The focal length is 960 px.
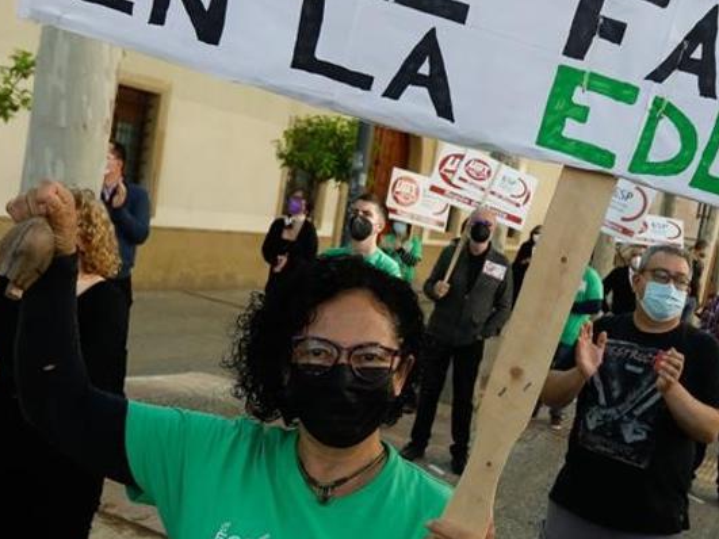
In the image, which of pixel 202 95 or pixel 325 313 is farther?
pixel 202 95

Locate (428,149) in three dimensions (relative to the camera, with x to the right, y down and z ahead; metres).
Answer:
(1.58, -2.70, 21.77)

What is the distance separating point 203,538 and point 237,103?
14048 mm

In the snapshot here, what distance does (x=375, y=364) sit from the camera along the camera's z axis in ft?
5.69

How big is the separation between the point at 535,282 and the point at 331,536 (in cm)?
56

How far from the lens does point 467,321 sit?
275 inches

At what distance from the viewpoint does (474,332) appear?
7.03 meters

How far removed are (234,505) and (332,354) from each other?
12.3 inches

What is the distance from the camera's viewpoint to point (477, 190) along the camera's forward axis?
28.6ft

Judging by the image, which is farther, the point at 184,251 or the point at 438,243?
the point at 438,243

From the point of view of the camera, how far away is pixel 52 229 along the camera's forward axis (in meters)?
1.99

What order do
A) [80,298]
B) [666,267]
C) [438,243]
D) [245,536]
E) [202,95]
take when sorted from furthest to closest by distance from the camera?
[438,243]
[202,95]
[666,267]
[80,298]
[245,536]

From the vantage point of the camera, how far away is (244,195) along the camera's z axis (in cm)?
1587

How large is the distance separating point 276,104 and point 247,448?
14.6m

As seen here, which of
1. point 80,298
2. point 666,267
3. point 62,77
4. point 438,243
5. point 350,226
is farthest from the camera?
point 438,243

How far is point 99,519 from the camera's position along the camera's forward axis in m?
4.97

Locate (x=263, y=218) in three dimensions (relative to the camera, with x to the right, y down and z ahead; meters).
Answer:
(-1.59, -0.85, 16.50)

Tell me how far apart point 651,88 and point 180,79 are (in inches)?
511

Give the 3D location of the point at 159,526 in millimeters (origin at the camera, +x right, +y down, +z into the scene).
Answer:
(-983, 1273, 4863)

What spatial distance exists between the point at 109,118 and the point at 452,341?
335 centimetres

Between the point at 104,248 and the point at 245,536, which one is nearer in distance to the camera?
the point at 245,536

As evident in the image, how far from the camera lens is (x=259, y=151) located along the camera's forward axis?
16014 mm

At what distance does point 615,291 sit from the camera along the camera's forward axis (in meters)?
9.81
